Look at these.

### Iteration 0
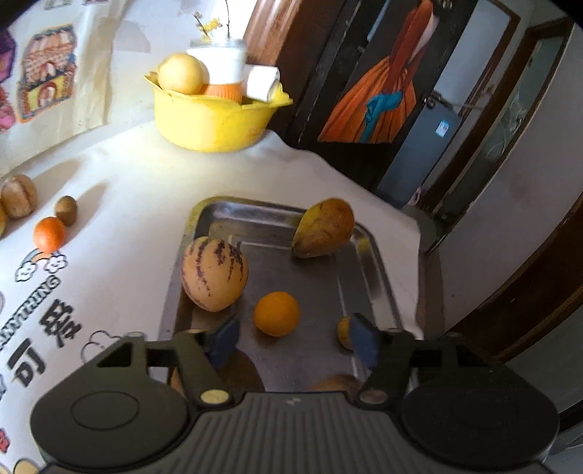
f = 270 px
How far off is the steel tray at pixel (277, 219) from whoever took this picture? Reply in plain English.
From the viewpoint of this photo, the steel tray at pixel (277, 219) is 298 millimetres away.
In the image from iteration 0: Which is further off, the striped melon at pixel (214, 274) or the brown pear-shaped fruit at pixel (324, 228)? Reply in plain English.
Ranking the striped melon at pixel (214, 274) and the brown pear-shaped fruit at pixel (324, 228) by depth, the farther comes out as the brown pear-shaped fruit.

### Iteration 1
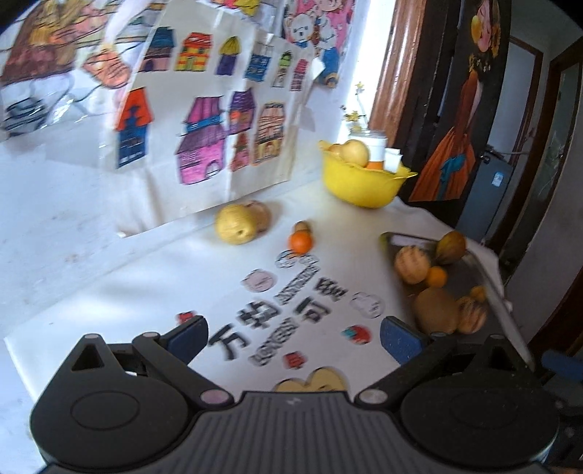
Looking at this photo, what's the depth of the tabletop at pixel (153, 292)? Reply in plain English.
The distance from the camera to the tabletop at pixel (153, 292) is 259 millimetres.
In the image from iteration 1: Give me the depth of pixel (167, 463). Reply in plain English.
The z-distance from the camera to pixel (167, 463) is 35 millimetres.
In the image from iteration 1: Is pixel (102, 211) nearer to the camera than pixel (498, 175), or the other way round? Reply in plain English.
Looking at pixel (498, 175) and pixel (102, 211), the camera sits closer to pixel (102, 211).
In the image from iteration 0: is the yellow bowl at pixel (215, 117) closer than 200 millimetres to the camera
no
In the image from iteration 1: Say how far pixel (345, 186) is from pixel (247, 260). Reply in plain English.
Going straight from pixel (345, 186) to pixel (247, 260) covers 284 millimetres.
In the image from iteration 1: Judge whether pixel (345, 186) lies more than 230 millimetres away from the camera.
yes
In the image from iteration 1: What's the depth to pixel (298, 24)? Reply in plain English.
In camera coordinates, pixel (298, 24) has a depth of 325 millimetres.
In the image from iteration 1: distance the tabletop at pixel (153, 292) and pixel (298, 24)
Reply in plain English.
The distance from the tabletop at pixel (153, 292) to pixel (298, 24) is 450 millimetres.
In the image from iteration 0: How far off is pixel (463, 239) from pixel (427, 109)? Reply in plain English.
The distance separating pixel (427, 109) and pixel (463, 239) is roughly 814 millimetres.
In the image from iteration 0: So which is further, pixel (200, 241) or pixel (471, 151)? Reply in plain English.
Comparing pixel (471, 151) and pixel (200, 241), the more distant object is pixel (471, 151).
